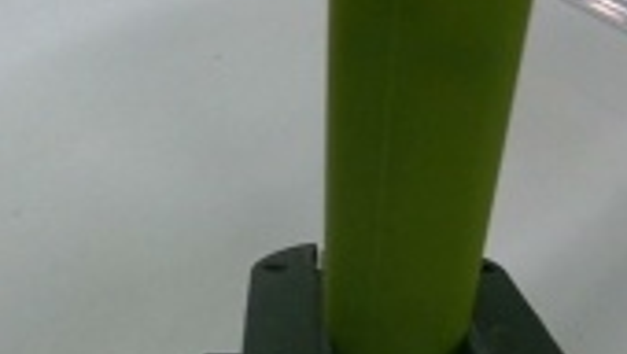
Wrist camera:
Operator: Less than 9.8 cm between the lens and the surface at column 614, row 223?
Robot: no
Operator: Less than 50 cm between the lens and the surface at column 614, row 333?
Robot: yes
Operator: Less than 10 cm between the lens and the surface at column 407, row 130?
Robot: yes
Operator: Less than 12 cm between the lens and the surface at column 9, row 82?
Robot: no
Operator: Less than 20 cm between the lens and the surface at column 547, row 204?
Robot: no
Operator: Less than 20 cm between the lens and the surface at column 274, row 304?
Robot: yes
